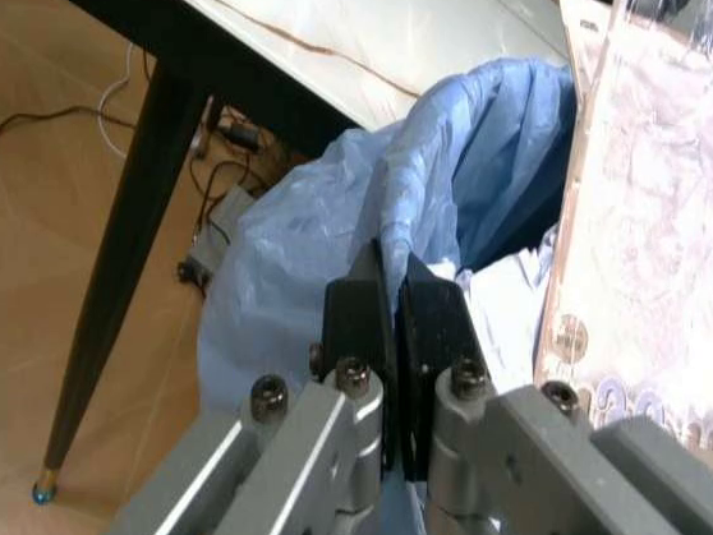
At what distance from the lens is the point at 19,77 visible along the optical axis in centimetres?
102.8

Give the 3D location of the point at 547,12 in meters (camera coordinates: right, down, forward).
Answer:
(0.336, -0.336, 0.727)

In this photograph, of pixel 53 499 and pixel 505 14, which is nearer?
pixel 505 14

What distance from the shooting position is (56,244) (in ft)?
2.94

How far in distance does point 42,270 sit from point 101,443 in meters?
0.32

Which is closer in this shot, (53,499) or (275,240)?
(275,240)

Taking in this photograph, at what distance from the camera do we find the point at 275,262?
0.15 m

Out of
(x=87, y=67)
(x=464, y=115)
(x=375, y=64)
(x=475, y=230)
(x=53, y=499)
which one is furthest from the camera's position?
(x=87, y=67)

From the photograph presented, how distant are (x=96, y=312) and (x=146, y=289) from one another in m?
0.53

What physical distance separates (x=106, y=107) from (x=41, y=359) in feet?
1.89

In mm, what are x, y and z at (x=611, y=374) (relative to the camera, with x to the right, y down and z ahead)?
(92, 29, 149)

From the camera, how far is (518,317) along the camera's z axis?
0.485 ft

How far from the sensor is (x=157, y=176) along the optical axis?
0.37 m

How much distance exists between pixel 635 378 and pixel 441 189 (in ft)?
0.29

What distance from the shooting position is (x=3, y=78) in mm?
1007

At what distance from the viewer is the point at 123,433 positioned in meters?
0.80

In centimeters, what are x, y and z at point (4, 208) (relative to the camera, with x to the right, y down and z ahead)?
(-75.7, -9.5, 87.5)

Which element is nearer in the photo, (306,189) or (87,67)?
(306,189)

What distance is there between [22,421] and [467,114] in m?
0.90

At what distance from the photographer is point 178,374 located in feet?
2.97

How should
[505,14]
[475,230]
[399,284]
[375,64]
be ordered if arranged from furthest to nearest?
[505,14] → [375,64] → [475,230] → [399,284]

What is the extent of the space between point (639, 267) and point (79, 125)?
1.25m

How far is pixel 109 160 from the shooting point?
105.3cm
